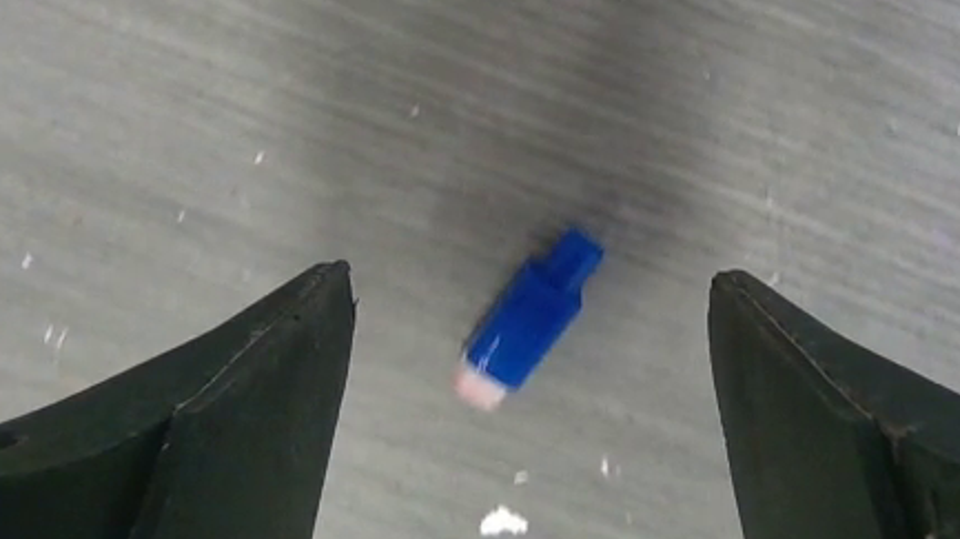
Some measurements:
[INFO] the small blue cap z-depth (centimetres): 17
